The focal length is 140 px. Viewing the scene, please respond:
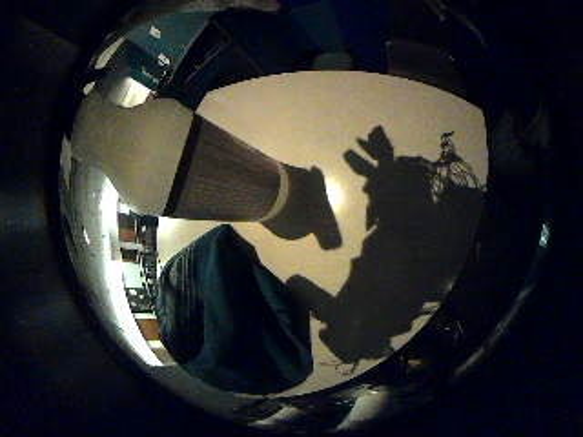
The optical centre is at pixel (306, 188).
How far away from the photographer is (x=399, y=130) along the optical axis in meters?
0.122

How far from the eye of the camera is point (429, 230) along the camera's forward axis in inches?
3.62

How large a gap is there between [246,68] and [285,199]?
3.885ft

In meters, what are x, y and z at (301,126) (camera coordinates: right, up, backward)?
(-0.010, 0.075, -0.173)

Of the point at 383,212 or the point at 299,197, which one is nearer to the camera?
the point at 383,212

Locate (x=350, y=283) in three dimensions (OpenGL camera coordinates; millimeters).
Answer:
(40, -94, -108)

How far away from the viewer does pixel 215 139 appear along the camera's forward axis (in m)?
0.073

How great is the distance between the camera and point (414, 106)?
11.9 centimetres

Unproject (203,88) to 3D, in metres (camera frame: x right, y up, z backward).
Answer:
(-1.578, 1.419, -1.431)

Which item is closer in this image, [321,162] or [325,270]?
[325,270]

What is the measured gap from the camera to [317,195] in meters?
0.142

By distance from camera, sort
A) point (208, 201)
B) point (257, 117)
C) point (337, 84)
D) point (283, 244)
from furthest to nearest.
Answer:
point (257, 117) > point (337, 84) > point (283, 244) > point (208, 201)

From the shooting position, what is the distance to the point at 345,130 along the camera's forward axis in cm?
14.7

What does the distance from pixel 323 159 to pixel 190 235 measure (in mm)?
332

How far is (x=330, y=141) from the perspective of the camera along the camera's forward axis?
15.1 cm

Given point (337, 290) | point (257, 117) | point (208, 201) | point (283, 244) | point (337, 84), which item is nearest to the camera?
point (208, 201)

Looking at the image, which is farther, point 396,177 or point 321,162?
point 321,162

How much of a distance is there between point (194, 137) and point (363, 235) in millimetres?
146

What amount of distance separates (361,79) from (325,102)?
0.213 ft

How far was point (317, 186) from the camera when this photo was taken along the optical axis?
0.474ft

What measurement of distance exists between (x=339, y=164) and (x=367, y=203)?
0.048 m

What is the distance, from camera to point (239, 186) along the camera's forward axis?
9.1 cm

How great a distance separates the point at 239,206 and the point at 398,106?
0.191m
